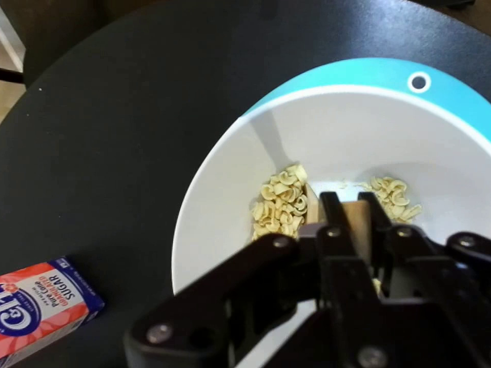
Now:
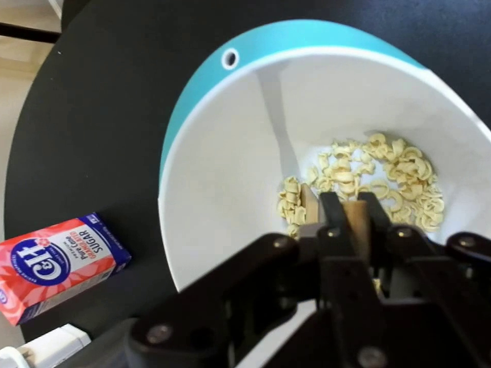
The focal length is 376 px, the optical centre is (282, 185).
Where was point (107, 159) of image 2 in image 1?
[85, 199]
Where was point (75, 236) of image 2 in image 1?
[44, 281]
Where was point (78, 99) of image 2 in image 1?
[58, 137]
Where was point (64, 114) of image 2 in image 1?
[39, 152]
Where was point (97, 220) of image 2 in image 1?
[67, 264]
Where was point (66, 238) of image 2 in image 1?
[35, 283]
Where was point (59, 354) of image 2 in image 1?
out of view
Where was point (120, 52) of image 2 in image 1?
[111, 92]
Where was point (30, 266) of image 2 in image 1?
out of view
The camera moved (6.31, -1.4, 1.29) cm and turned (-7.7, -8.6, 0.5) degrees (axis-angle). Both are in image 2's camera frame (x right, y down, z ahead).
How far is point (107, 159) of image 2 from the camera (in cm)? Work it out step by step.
In image 1: (85, 199)
Lens distortion: small
Without the rotation = (85, 199) rotated by (7.7, 8.6, -0.5) degrees = (152, 150)
Disparity in x = 152 - 107 = 45 px
Pixels from centre = 152 - 282 = -130 px
Depth = (focal length * move right - pixels from centre * move ahead) / disparity = (376 * 6.31 - (-130) * 1.29) / 45 = (2372.56 - (-167.7)) / 45 = 2540.26 / 45 = 56.5 cm
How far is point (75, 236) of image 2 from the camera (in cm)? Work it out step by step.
In image 1: (44, 281)
Lens distortion: small
Without the rotation = (44, 281) rotated by (7.7, 8.6, -0.5) degrees = (122, 225)
Disparity in x = 122 - 75 = 47 px
Pixels from centre = 122 - 282 = -160 px
Depth = (focal length * move right - pixels from centre * move ahead) / disparity = (376 * 6.31 - (-160) * 1.29) / 47 = (2372.56 - (-206.4)) / 47 = 2578.96 / 47 = 54.9 cm
